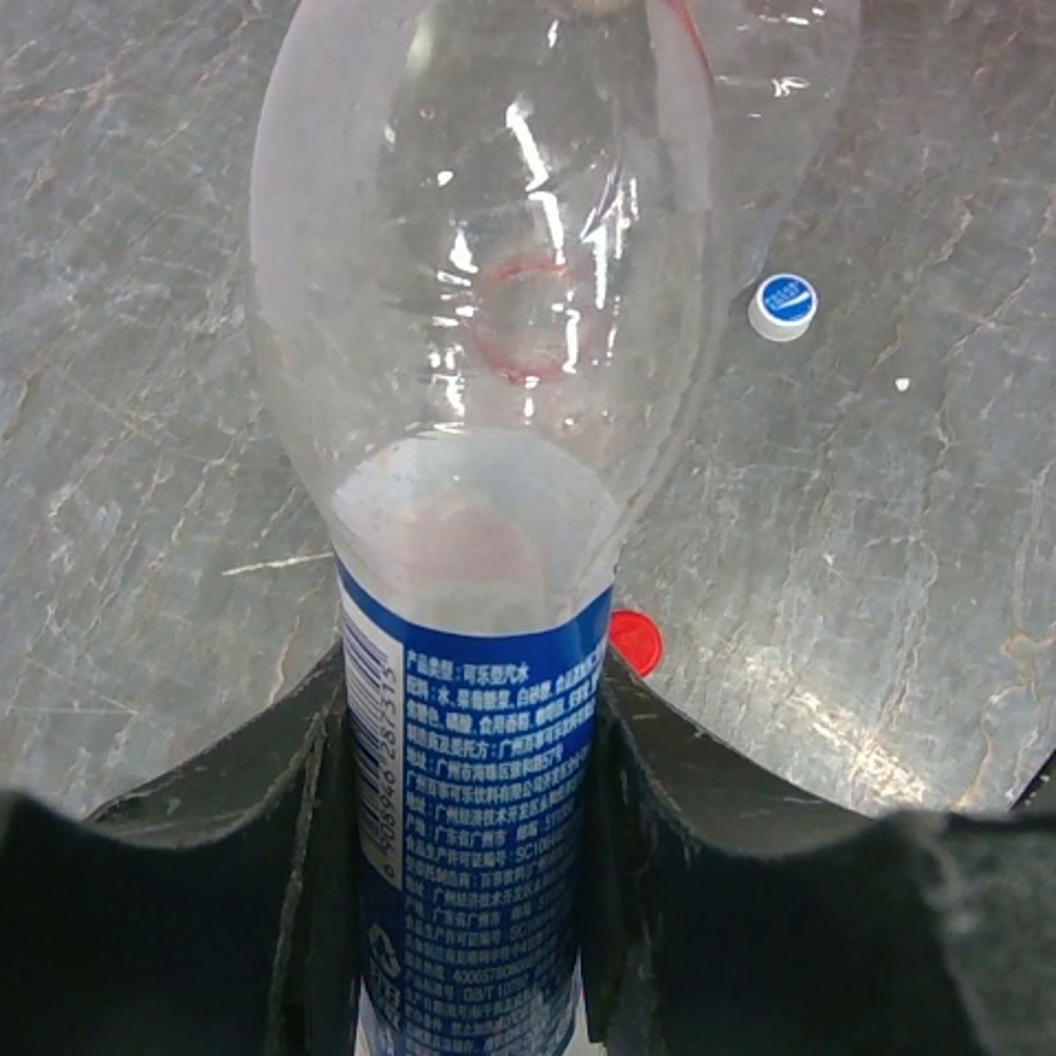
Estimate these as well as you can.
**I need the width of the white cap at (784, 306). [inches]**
1.3

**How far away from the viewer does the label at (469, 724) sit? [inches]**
3.6

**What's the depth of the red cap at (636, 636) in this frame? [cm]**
38.7

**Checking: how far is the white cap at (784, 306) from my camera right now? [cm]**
41.9

